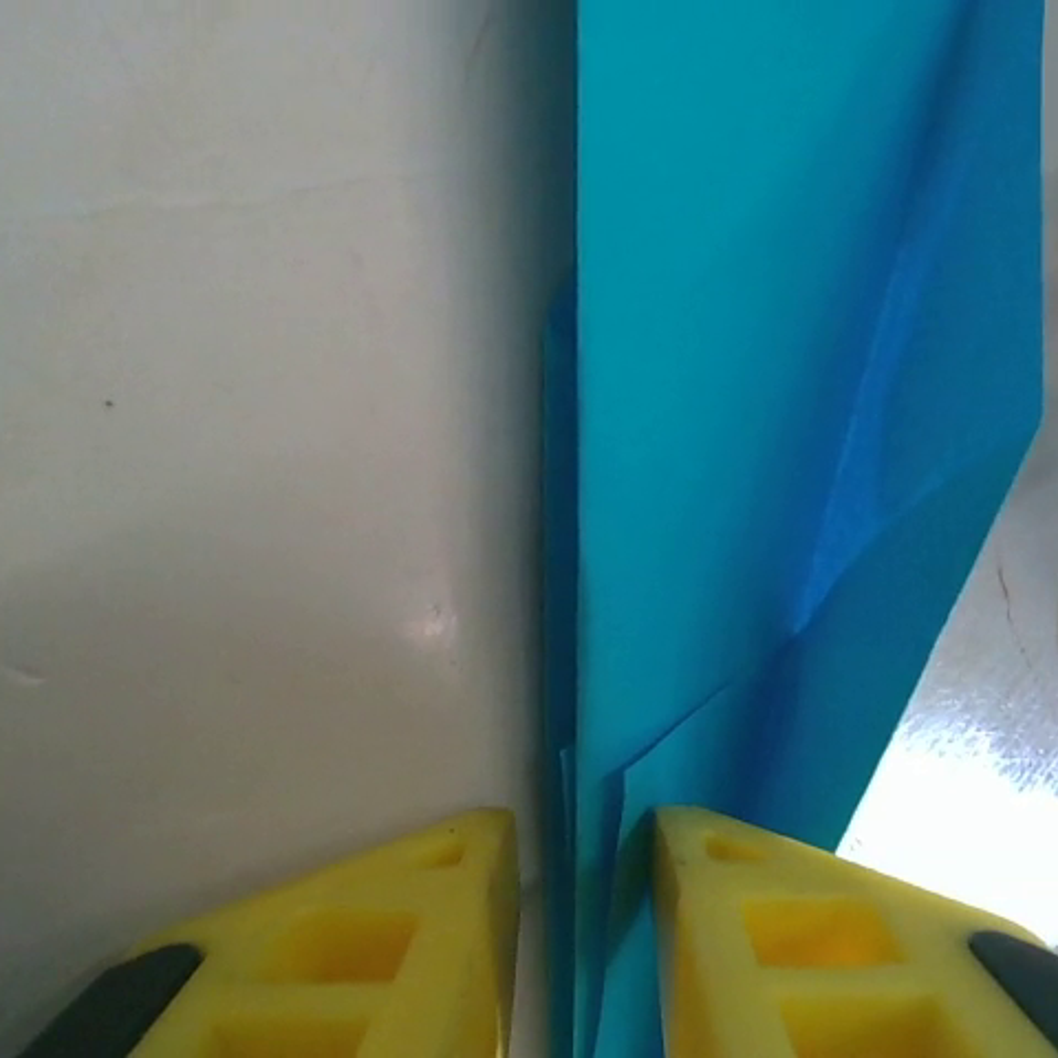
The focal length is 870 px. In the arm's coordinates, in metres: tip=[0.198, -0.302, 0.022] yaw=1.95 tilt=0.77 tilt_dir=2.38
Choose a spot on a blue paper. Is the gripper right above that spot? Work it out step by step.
Blue paper: at (792, 380)
Spot straight below the gripper: (569, 841)
Offset right in the picture ≈ 0.042 m
Offset up in the picture ≈ 0.050 m
Picture right, in the arm's axes = (cos(yaw), sin(yaw)) = (cos(1.95), sin(1.95)) = (-0.370, 0.929)
Picture up, in the arm's axes = (-sin(yaw), cos(yaw)) = (-0.929, -0.370)
Move = offset right * picture right + offset up * picture up = 0.042 * (-0.370, 0.929) + 0.050 * (-0.929, -0.370) = (-0.062, 0.021) m
Goal = tip + move = (0.198, -0.302) + (-0.062, 0.021) = (0.136, -0.281) m
Length of the move = sqrt((-0.062)^2 + 0.021^2) = 0.065 m
Lined up (within 0.02 m)? 0.065 >= 0.02, so no
